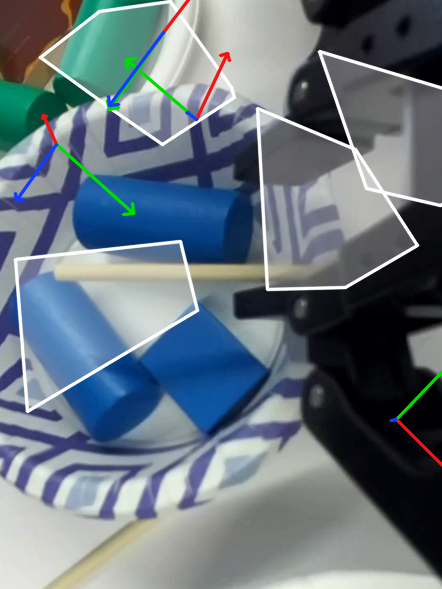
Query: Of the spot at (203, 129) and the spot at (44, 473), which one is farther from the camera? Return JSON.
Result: {"estimate": "spot at (203, 129)"}
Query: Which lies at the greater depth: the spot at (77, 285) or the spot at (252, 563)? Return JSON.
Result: {"estimate": "spot at (77, 285)"}
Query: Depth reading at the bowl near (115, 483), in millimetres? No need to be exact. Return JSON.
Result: {"estimate_mm": 175}
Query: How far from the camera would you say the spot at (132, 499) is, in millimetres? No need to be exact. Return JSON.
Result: {"estimate_mm": 171}
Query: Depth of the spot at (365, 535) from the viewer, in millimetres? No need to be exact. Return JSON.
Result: {"estimate_mm": 187}
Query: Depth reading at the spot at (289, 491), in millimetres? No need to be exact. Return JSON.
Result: {"estimate_mm": 198}
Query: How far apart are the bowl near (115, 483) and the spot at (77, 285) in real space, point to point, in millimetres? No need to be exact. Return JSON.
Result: {"estimate_mm": 81}
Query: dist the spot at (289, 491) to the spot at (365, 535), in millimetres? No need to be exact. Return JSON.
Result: {"estimate_mm": 28}
